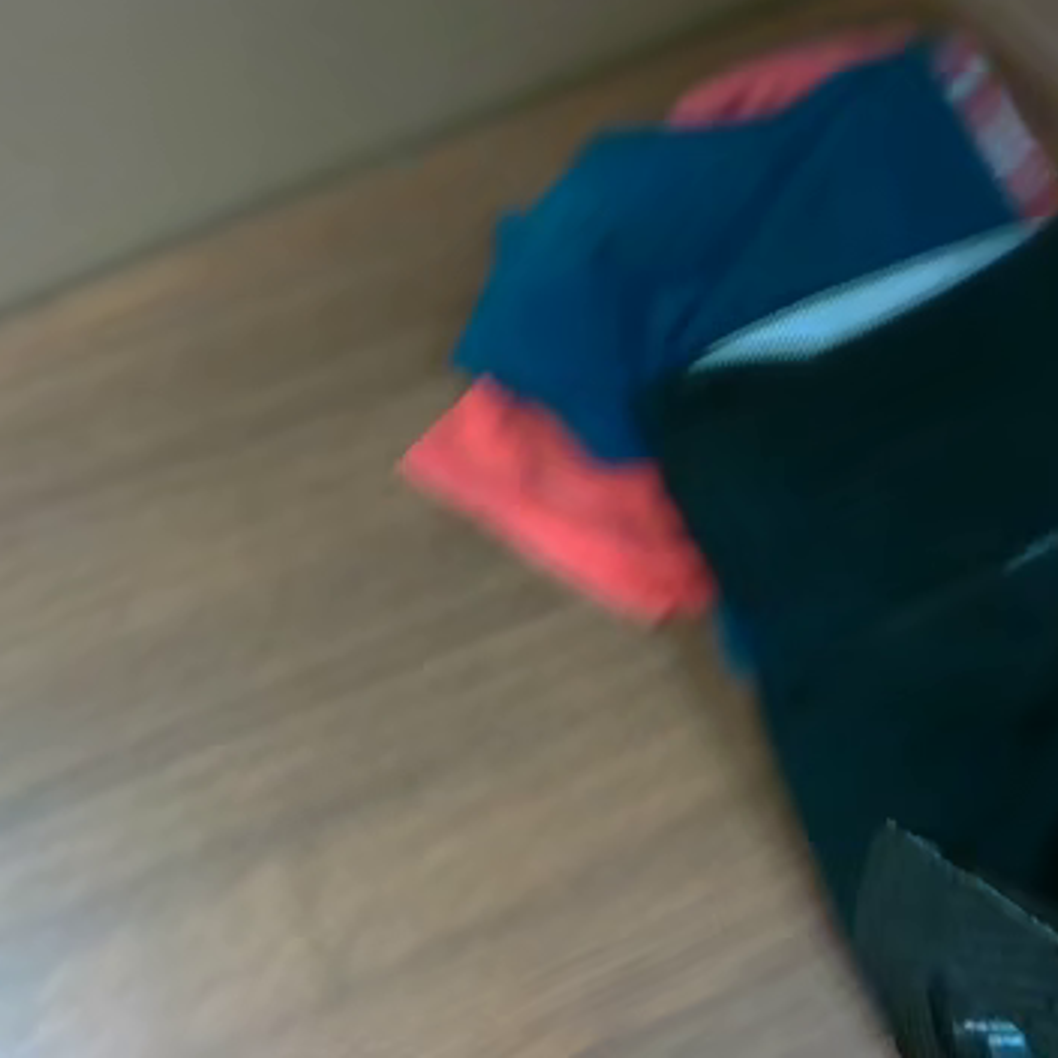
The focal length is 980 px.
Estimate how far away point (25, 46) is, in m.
0.35
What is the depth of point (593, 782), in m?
0.35
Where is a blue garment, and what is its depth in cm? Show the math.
Position in the image: (755, 232)
Endpoints: (497, 377), (940, 93)
Size in pixels = √((940 − 497)² + (377 − 93)²) = 526 px
True size ≈ 20.9 cm
Depth = focal length × true size ÷ size in pixels = 980 × 20.9 ÷ 526 = 38.9 cm
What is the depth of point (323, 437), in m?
0.42
